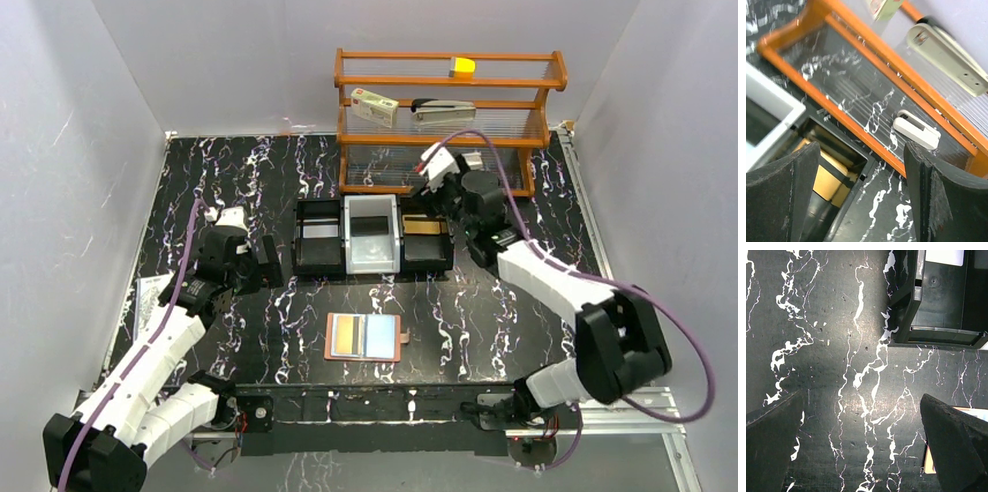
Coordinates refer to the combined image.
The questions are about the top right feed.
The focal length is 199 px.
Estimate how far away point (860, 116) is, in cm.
39.5
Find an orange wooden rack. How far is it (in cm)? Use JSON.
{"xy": [983, 164], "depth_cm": 42.8}
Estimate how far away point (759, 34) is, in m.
0.37
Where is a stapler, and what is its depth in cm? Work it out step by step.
Location: (947, 58)
Edge pixels: (941, 70), (960, 46)
Size in the image = √((960 - 941)² + (70 - 46)²) = 31 px
Actual size ≈ 4.9 cm
Distance = focal length · actual size / size in the image = 199 · 4.9 / 31 = 31.5 cm
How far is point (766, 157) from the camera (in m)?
0.23
